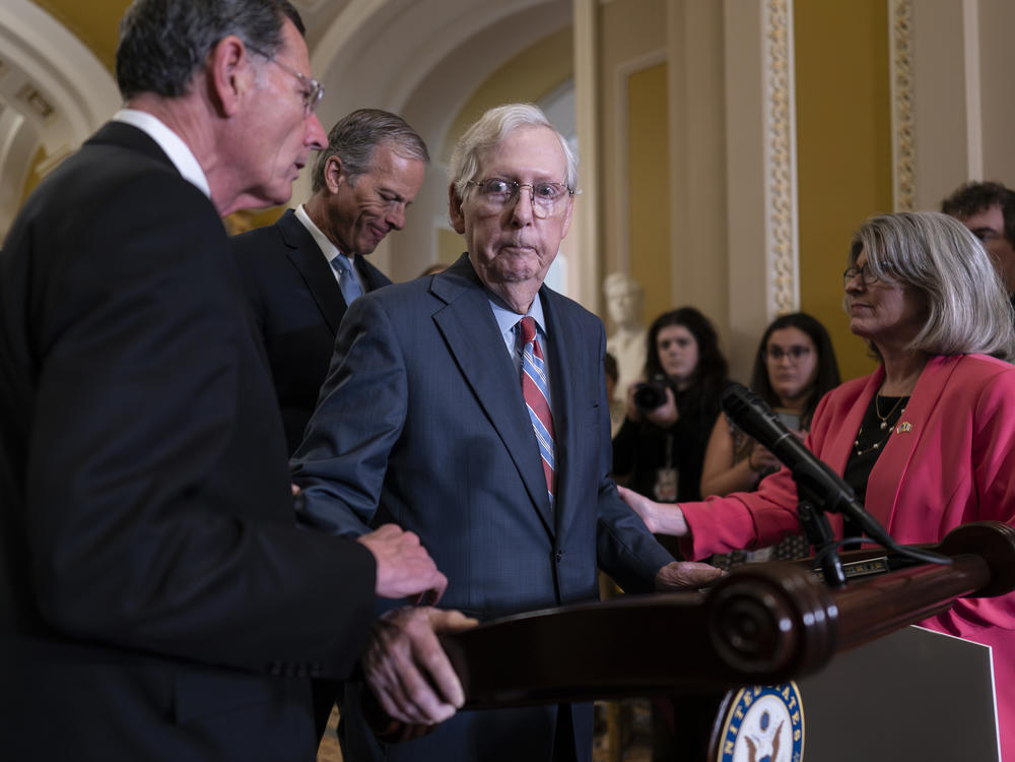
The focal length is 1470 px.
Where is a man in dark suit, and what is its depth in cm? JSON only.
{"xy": [327, 252], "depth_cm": 269.3}
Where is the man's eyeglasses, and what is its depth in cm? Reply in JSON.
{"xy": [513, 190], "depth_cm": 212.4}
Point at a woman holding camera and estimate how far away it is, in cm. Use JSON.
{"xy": [672, 408], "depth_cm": 380.2}
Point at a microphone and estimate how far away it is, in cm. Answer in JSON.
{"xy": [799, 459], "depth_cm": 169.8}
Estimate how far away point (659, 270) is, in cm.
545.0
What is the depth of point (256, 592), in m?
1.541
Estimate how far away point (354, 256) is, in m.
2.762
